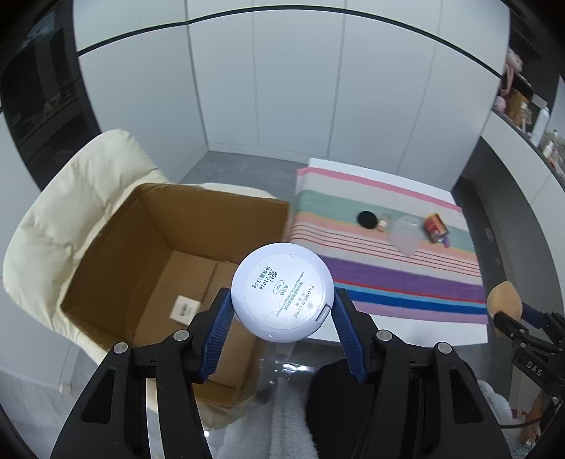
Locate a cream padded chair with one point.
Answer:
(67,201)

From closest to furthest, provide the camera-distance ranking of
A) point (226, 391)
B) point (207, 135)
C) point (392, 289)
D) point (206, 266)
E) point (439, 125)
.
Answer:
point (226, 391) → point (392, 289) → point (206, 266) → point (439, 125) → point (207, 135)

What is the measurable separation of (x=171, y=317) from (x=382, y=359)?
40.1 centimetres

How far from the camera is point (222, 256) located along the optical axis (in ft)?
1.554

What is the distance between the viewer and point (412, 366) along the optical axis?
6.0 cm

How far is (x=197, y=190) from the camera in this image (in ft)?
1.080

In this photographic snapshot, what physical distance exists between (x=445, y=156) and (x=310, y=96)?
90.2 cm

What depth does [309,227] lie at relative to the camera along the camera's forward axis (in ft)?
1.661

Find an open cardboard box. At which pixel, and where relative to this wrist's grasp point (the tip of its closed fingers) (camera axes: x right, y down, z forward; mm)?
[117,247], offset (-305, -19, 189)

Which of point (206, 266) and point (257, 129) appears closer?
point (206, 266)

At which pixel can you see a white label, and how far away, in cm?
[184,307], 37.5 cm

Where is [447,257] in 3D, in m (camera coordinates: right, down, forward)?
(0.446, 0.049, 0.457)

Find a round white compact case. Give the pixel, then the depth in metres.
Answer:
(283,291), 0.113 metres

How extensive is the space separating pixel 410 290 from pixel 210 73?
58.71 inches

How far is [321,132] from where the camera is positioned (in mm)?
1194

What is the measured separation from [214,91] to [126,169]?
1.045 meters

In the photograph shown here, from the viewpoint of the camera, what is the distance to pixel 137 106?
75.6cm

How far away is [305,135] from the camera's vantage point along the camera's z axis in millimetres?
1242

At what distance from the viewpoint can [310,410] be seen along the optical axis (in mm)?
266

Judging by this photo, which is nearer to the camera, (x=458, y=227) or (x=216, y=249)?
(x=216, y=249)

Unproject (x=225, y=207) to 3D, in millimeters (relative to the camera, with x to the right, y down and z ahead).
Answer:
(-91, -53, 346)
